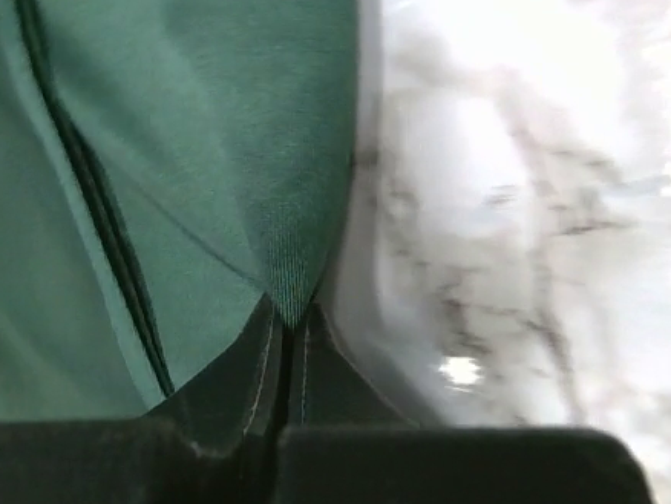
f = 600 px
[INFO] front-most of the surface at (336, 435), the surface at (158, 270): the surface at (336, 435)
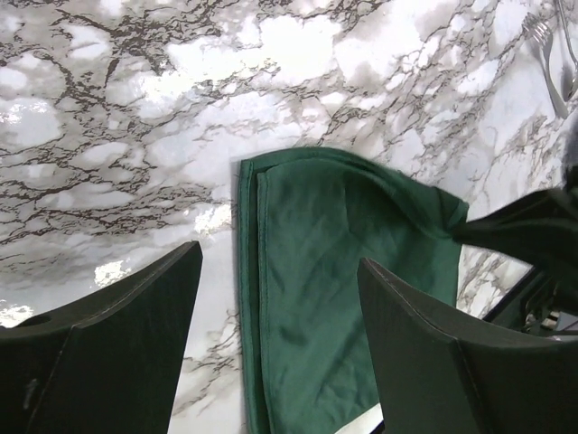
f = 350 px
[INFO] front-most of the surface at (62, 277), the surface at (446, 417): the surface at (446, 417)
